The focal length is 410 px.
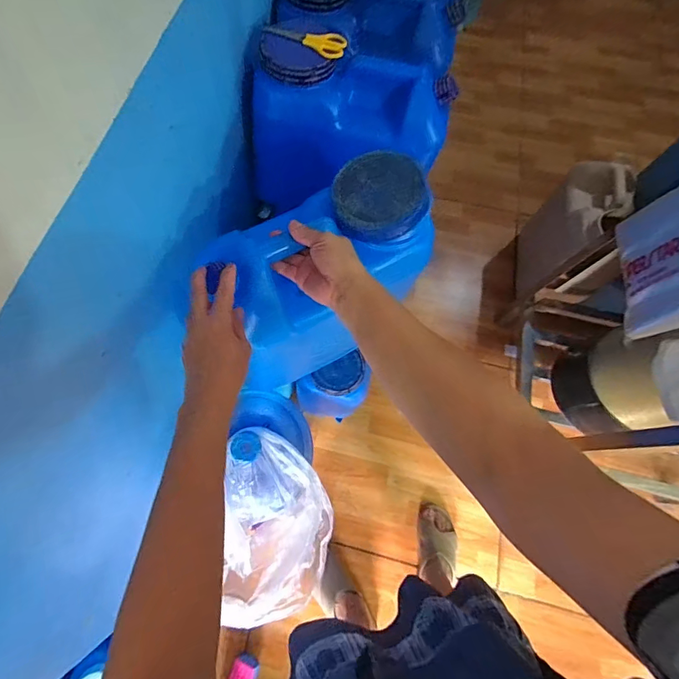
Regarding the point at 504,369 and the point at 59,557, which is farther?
the point at 504,369

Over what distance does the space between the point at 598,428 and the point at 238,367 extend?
1.036 m

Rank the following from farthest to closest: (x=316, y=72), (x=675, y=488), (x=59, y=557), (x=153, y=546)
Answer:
(x=675, y=488), (x=316, y=72), (x=59, y=557), (x=153, y=546)

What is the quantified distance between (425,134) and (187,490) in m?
0.600

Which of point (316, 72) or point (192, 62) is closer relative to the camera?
point (192, 62)

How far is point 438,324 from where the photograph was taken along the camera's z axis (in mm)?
1441

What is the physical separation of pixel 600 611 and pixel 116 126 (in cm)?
50.2

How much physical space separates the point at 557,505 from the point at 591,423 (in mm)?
956

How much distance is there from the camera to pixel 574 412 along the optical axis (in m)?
1.169

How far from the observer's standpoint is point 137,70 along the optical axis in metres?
0.339

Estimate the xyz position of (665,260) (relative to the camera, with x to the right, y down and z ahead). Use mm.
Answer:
(506, -133, 705)

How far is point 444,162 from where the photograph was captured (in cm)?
182.5

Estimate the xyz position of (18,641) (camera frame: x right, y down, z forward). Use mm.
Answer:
(-337, 310, 417)

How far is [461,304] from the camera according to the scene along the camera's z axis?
154.6cm

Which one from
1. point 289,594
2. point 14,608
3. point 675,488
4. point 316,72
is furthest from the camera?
point 675,488

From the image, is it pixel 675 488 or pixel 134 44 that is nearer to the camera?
pixel 134 44

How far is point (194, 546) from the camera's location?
32.7 centimetres

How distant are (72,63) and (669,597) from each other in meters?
0.489

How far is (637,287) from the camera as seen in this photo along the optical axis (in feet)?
2.501

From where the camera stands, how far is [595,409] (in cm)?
110.9

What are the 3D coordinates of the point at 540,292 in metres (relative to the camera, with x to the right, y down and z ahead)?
(0.606, -0.159, 1.346)

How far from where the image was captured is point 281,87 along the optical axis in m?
0.612

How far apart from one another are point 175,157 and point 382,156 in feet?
0.846
